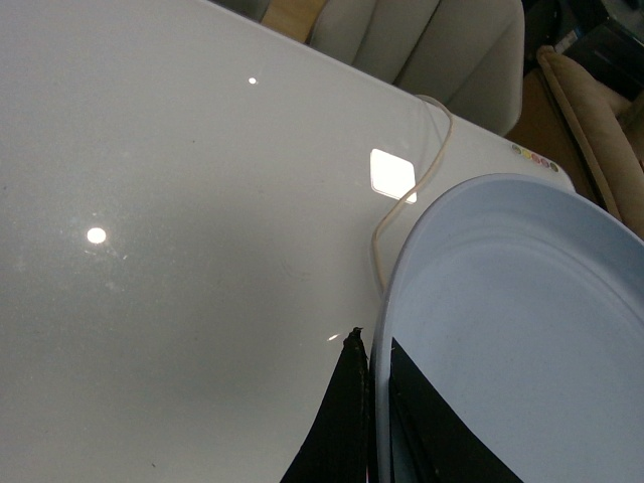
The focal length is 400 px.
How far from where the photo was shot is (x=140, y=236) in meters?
0.36

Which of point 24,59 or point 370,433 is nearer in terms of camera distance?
point 370,433

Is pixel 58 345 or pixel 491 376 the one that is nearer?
pixel 491 376

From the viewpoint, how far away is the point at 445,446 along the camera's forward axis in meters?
0.07

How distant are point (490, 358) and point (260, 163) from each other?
38.3 cm

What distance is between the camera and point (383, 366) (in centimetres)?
8.2

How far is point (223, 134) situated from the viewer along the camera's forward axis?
0.47 meters

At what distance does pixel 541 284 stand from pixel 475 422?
0.235 ft

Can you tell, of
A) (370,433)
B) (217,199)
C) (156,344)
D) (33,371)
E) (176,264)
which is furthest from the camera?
(217,199)

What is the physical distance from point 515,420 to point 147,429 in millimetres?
267

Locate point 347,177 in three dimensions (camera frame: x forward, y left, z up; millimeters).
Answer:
(527, -34, 91)

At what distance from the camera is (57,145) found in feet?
1.21

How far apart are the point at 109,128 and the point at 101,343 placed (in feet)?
0.72

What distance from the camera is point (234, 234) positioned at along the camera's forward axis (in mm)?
409

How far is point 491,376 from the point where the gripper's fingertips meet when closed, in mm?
61

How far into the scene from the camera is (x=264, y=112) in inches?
20.33

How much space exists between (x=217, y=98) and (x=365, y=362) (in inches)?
18.76

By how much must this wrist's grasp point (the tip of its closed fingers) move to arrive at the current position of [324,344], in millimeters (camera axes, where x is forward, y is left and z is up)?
(295, 6, -75)

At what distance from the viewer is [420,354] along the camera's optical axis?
0.404 feet

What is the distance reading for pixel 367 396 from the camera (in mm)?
76

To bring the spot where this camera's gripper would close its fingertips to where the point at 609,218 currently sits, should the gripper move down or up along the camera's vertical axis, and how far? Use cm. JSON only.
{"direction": "up", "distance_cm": 3.3}

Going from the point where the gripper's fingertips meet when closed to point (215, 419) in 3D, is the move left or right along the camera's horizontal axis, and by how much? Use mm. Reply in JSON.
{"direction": "left", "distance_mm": 94}

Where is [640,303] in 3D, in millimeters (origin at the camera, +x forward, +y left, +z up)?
(176, -141, -25)

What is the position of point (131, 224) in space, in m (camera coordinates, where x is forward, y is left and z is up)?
(0.363, 0.173, 0.020)

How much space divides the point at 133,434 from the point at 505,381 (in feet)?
0.88

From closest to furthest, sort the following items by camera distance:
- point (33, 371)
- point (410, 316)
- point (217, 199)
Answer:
1. point (410, 316)
2. point (33, 371)
3. point (217, 199)

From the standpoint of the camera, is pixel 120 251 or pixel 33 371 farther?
pixel 120 251
